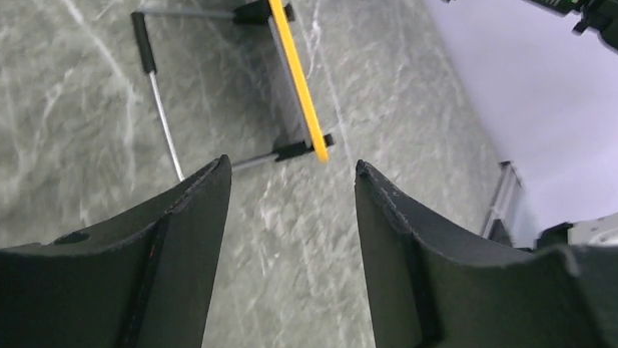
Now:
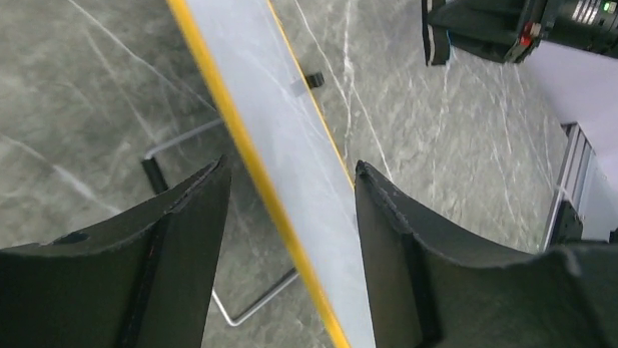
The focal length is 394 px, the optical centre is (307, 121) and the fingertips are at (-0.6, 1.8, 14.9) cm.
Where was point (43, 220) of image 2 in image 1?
[34, 20]
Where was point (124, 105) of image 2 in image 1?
out of view
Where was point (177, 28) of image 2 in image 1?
out of view
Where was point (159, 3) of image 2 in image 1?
out of view
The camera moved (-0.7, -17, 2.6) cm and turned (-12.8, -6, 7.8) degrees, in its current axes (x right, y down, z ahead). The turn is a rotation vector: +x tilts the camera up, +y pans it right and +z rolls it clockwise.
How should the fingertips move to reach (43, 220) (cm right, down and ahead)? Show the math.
Match in image 1: (34, 20)
Lens distortion: small
With the camera's turn undone = (34, 20) rotated by (12.8, 6, -7.8) degrees = (57, -33)
Disparity in y = -33 − 220 = -253 px
Pixels from centre = -33 − 121 = -154 px
Depth = (focal length × move down − pixels from centre × move ahead) ÷ disparity = (394 × (-17) − (-154) × 2.6) ÷ (-253) = (-6698 − (-400.4)) ÷ (-253) = -6297.6 ÷ (-253) = 24.9 cm
Right of the camera ≈ -16.9 cm
Down from the camera ≈ 6.3 cm
Offset = (right, down, depth) − fingertips = (-16.9, 6.3, 24.9) − (-0.6, 1.8, 14.9) = (-16.3, 4.5, 10.0) cm
Between the fingers? no
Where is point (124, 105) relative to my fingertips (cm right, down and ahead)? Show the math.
Match in image 1: out of view, so can't triangulate
Depth by eye ≈ 28.8 cm
Right of the camera = (x − centre x) × depth ÷ focal length = (124 − 307) × 28.8 ÷ 394 = -13.4 cm
Down from the camera = (y − centre y) × depth ÷ focal length = (105 − 121) × 28.8 ÷ 394 = -1.2 cm
Offset = (right, down, depth) − fingertips = (-13.4, -1.2, 28.8) − (-0.6, 1.8, 14.9) = (-12.8, -3.0, 13.9) cm
Between the fingers? no
